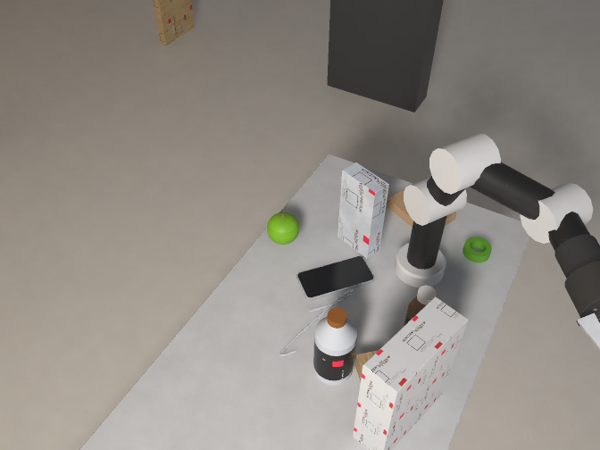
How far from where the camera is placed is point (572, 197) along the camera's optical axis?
35.80 inches

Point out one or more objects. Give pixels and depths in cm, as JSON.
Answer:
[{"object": "box", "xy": [407, 376], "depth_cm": 76.9}, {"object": "bottle", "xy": [334, 347], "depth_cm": 91.9}]

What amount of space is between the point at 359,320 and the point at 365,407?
258 mm

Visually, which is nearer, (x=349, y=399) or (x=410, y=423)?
(x=410, y=423)

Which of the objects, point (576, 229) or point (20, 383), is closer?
point (576, 229)

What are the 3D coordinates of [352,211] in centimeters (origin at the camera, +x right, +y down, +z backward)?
(10.2, -2.7, -115.0)

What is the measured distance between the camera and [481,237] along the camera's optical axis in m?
1.209

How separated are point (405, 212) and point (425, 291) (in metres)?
0.336

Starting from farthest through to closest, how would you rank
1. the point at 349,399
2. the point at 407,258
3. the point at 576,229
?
1. the point at 407,258
2. the point at 349,399
3. the point at 576,229

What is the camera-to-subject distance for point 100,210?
7.345ft

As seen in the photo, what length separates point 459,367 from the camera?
3.337 ft

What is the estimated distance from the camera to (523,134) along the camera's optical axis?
2587mm

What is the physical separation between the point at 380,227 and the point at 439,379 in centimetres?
34.9

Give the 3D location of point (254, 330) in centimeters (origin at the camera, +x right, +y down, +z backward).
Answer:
(-8.2, 19.0, -107.2)

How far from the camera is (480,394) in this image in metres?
1.701

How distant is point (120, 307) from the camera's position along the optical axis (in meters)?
1.923

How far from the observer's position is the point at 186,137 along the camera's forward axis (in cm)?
255.8

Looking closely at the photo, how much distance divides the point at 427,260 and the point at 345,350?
282 mm
